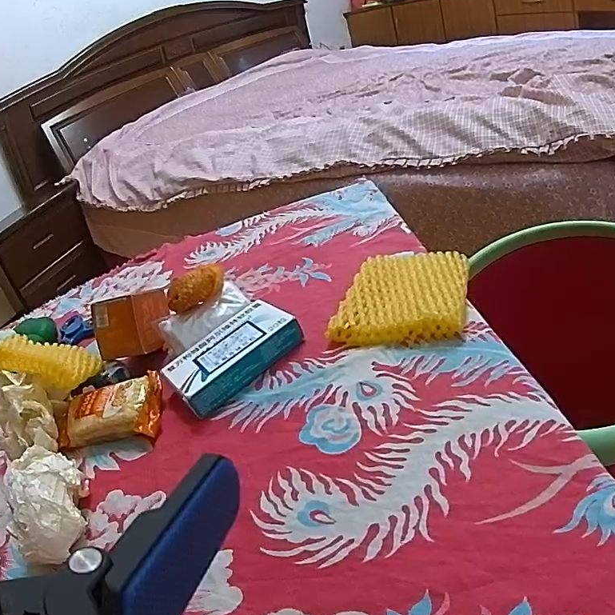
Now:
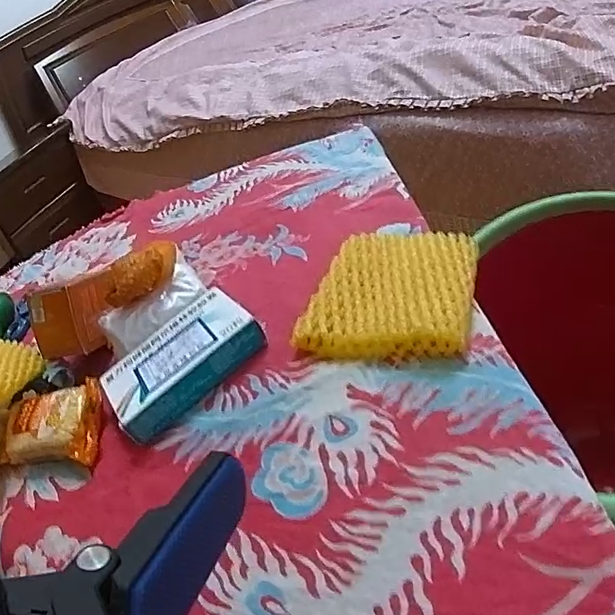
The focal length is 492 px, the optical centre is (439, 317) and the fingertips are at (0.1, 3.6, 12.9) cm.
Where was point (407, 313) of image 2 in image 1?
[417, 306]
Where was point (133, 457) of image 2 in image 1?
[193, 427]
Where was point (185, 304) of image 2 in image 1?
[234, 312]
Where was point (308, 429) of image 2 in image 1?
[343, 393]
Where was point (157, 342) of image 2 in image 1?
[212, 340]
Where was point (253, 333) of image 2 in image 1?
[295, 329]
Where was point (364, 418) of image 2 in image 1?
[387, 382]
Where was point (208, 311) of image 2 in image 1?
[255, 315]
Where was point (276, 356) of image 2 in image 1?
[312, 348]
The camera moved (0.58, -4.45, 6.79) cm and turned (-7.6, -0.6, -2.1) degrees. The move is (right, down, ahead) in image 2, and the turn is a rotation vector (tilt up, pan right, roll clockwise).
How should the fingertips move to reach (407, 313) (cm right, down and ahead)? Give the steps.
Match in image 1: (417, 306)
Lens distortion: small
Without the rotation = (417, 306) rotated by (7.6, 0.6, 2.1) degrees = (424, 239)
Disparity in y = 239 - 313 = -74 px
Pixels from centre = 239 - 317 = -78 px
Depth = (focal length · move down - pixels from centre · move ahead) / disparity = (492 · (-4.45) - (-78) · 6.79) / (-74) = (-2189.4 - (-529.62)) / (-74) = -1659.78 / (-74) = 22.4 cm
Right of the camera = (x - centre x) · depth / focal length = (407 - 439) · 22.4 / 492 = -1.5 cm
Down from the camera = (y - centre y) · depth / focal length = (313 - 317) · 22.4 / 492 = -0.2 cm
Offset = (right, down, depth) - fingertips = (-1.5, -0.2, 22.4) - (0.1, 3.6, 12.9) = (-1.6, -3.8, 9.5) cm
Between the fingers? no
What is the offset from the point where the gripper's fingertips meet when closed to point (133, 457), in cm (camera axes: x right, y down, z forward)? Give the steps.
Match in image 1: (193, 427)
Lens distortion: too large to triangulate
Depth by eye ≈ 20.5 cm
Right of the camera ≈ -15.3 cm
Down from the camera ≈ 7.0 cm
Offset = (right, down, depth) - fingertips = (-15.3, 7.0, 20.5) - (0.1, 3.6, 12.9) = (-15.4, 3.4, 7.6) cm
Between the fingers? no
